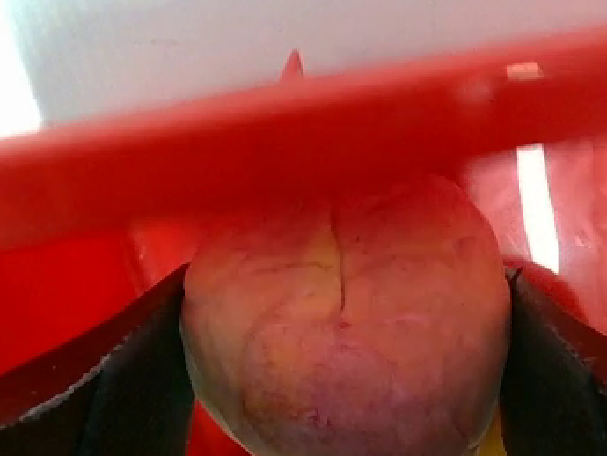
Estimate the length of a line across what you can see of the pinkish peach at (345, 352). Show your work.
True size: about 5.4 cm
Opposite edges: (192, 381), (508, 322)
Size in the image = sqrt((508 - 192)^2 + (381 - 322)^2) = 321 px
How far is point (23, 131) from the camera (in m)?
0.17
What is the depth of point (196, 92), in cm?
16.0
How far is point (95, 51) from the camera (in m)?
0.16
